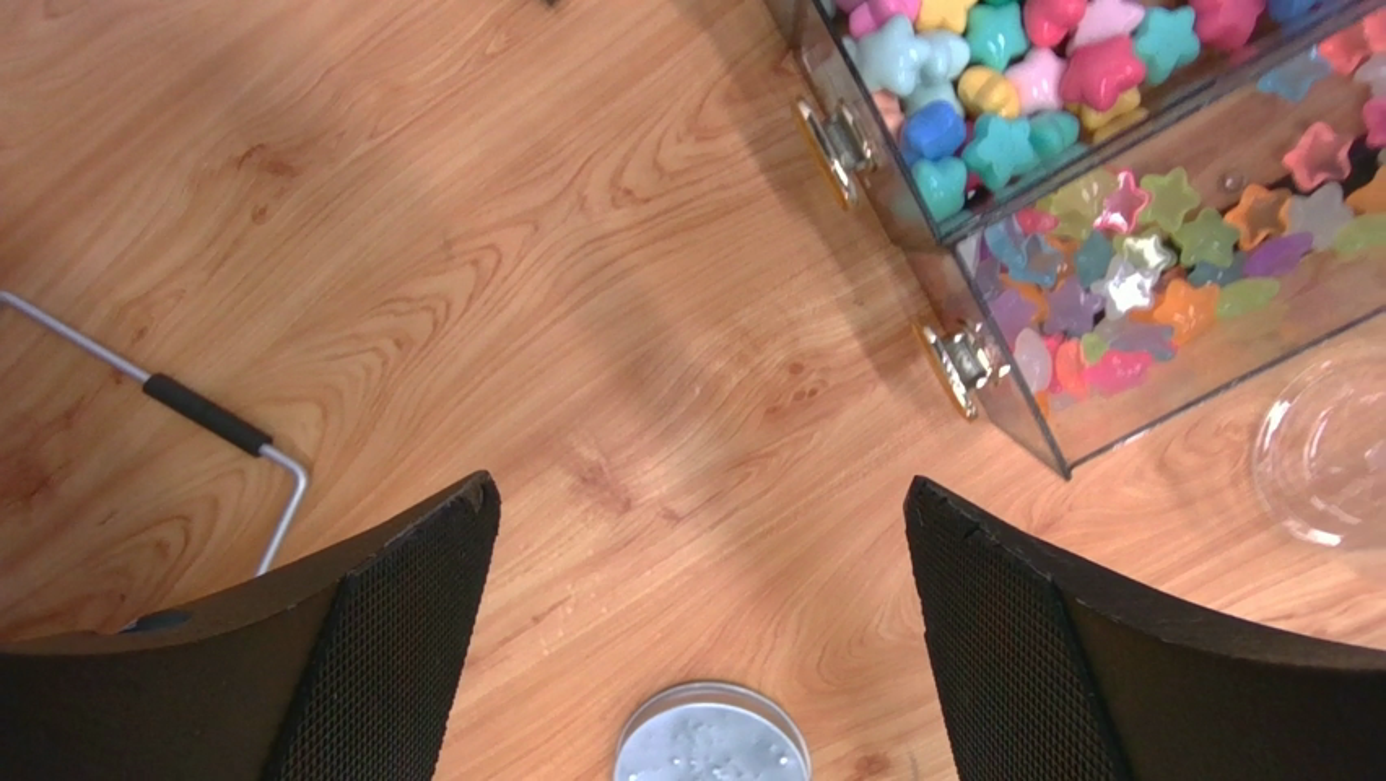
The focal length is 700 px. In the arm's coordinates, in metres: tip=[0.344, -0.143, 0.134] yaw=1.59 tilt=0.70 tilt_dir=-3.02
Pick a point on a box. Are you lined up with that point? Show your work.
Box: at (1152, 261)
Where the gripper would land if lowered vertically: (729, 386)
Gap right in the image ≈ 0.149 m
Gap up in the image ≈ 0.051 m
Image right, in the arm's axes = (cos(yaw), sin(yaw)) = (cos(1.59), sin(1.59)) = (-0.019, 1.000)
Image up, in the arm's axes = (-sin(yaw), cos(yaw)) = (-1.000, -0.019)
Move = gap right × image right + gap up × image up = 0.149 × (-0.019, 1.000) + 0.051 × (-1.000, -0.019) = (-0.054, 0.148) m
Target = tip + move = (0.344, -0.143) + (-0.054, 0.148) = (0.290, 0.005) m
Distance to move = √((-0.054)² + 0.148²) = 0.158 m
Lined up (within 0.02 m)? 0.158 ≥ 0.02, so no
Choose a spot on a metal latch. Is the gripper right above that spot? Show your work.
Metal latch: at (840, 147)
Where the gripper would land if lowered vertically: (729, 386)
Gap right in the image ≈ 0.036 m
Gap up in the image ≈ 0.084 m
Image right, in the arm's axes = (cos(yaw), sin(yaw)) = (cos(1.59), sin(1.59)) = (-0.019, 1.000)
Image up, in the arm's axes = (-sin(yaw), cos(yaw)) = (-1.000, -0.019)
Move = gap right × image right + gap up × image up = 0.036 × (-0.019, 1.000) + 0.084 × (-1.000, -0.019) = (-0.085, 0.034) m
Target = tip + move = (0.344, -0.143) + (-0.085, 0.034) = (0.259, -0.109) m
Distance to move = √((-0.085)² + 0.034²) = 0.092 m
Lined up (within 0.02 m)? 0.092 ≥ 0.02, so no
